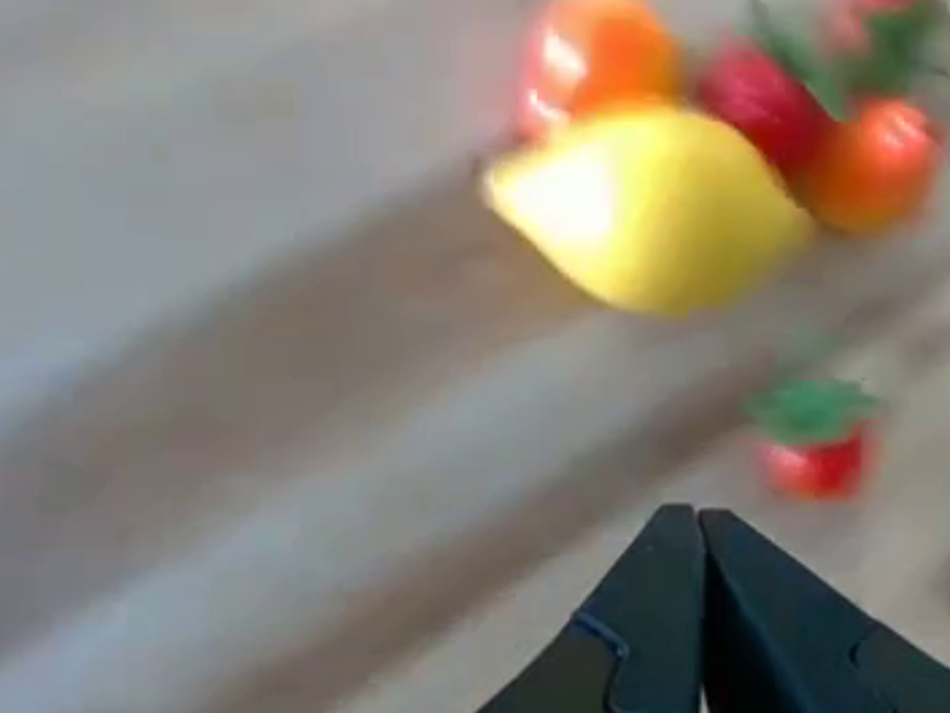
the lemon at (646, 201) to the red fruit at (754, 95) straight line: 4.1 cm.
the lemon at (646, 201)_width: 4.5 cm.
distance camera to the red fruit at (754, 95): 19.0 cm.
